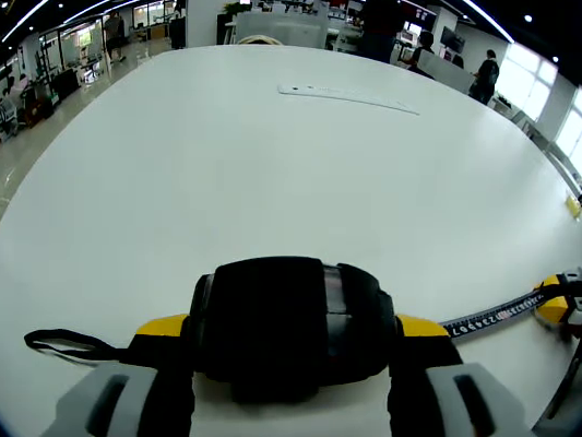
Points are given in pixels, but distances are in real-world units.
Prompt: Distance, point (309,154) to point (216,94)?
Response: 22.2 cm

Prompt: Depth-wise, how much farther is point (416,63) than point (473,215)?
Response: 96.5 cm

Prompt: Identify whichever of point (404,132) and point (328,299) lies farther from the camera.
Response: point (404,132)

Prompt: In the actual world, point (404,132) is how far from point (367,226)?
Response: 23.1 cm

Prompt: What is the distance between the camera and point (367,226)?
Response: 18.9 cm

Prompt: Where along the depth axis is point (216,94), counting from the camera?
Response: 33.5 cm

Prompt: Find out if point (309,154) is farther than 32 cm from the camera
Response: nope

